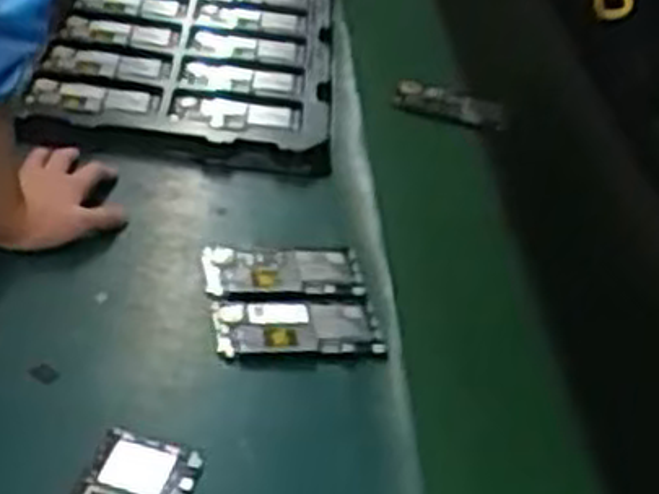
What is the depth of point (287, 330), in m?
0.872
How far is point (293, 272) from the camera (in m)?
0.932
